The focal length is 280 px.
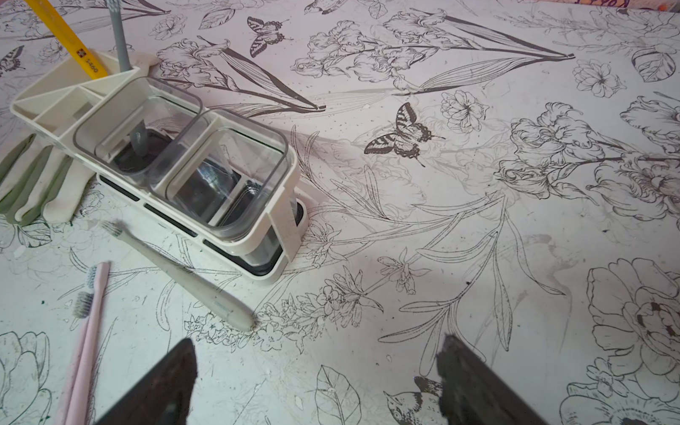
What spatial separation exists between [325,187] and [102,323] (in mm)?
233

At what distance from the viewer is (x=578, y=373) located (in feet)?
0.784

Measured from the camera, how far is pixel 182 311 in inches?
9.72

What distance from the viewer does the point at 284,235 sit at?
22.2 cm

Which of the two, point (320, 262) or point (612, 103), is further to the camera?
point (612, 103)

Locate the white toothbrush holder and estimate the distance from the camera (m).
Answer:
[50,88], 0.215 m

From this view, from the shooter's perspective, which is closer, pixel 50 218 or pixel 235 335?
pixel 235 335

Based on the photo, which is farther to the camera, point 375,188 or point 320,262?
point 375,188

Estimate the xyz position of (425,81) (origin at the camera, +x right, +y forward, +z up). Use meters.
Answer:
(0.110, 0.373, 0.160)

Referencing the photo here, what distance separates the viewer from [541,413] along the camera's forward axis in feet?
0.746

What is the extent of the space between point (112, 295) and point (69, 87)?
17.0cm

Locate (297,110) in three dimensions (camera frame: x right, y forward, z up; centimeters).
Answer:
(-5.4, 34.9, 12.1)

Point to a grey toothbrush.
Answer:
(116, 18)

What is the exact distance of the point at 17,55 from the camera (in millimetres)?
392

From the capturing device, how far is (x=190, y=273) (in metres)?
0.259

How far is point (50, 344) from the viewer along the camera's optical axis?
23.3 centimetres

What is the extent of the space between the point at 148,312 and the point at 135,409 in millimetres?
221

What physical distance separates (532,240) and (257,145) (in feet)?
0.855

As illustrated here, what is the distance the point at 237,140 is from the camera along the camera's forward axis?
0.692 ft
